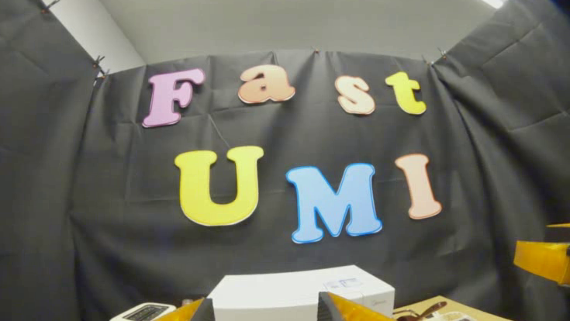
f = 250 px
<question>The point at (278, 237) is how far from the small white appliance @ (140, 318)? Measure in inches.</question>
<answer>About 22.4 in, straight-line.</answer>
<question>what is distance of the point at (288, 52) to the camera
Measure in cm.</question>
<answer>It's about 125.9 cm away.</answer>
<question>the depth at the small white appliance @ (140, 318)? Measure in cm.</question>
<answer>44.9 cm, roughly.</answer>
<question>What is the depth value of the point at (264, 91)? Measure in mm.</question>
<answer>The depth is 1110 mm.</answer>
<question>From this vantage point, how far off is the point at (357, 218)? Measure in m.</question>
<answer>The point at (357, 218) sits about 0.915 m away.</answer>
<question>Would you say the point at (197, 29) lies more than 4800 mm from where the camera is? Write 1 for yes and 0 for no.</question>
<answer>0</answer>
